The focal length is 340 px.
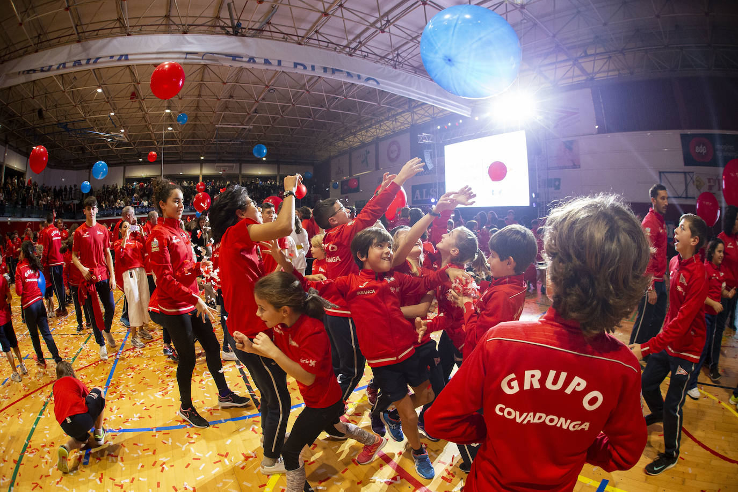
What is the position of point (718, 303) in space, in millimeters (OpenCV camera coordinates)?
(2979, 491, 2916)

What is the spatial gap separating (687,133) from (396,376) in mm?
14010

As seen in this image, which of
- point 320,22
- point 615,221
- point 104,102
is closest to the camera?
point 615,221

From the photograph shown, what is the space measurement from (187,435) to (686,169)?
48.3 ft

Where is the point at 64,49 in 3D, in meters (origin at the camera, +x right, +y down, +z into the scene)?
(-6.27, -4.04, 7.04)

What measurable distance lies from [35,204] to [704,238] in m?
23.8

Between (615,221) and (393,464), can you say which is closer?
(615,221)

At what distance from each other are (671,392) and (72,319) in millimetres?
8434

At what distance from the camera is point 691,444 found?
8.55 ft

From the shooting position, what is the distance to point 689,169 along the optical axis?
35.8 ft

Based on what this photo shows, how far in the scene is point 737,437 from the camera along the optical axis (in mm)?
2680

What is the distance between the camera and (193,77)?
12.2 m

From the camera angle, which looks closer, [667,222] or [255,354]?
[255,354]

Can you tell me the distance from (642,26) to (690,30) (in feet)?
4.72

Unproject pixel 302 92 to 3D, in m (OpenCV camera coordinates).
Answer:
(-2.89, -6.68, 14.91)

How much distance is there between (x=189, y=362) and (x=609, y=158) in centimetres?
1373

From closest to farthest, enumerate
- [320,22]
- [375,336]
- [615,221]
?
[615,221]
[375,336]
[320,22]

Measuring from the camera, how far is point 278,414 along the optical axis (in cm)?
216

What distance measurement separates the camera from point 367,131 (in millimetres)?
19438

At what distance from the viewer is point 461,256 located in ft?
7.98

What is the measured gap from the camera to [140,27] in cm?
962

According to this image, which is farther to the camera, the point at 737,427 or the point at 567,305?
the point at 737,427

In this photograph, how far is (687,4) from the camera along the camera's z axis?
8891 mm
